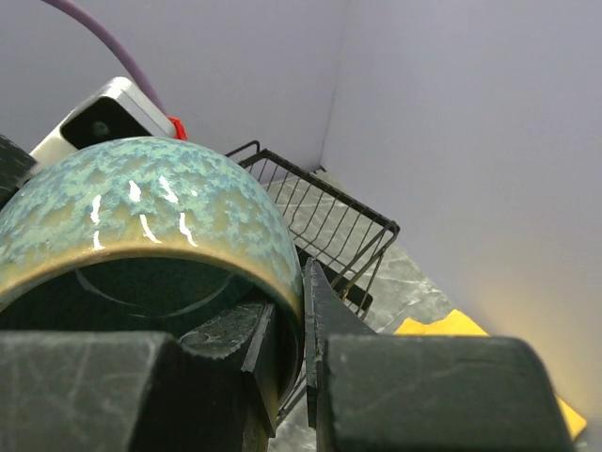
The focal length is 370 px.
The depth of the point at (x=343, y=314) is 3.6 inches.
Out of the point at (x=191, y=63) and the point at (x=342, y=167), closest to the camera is the point at (x=191, y=63).
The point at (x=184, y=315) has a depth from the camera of 6.3 inches.
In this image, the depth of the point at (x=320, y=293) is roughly 4.2 inches.
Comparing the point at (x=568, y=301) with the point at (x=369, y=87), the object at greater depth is the point at (x=369, y=87).
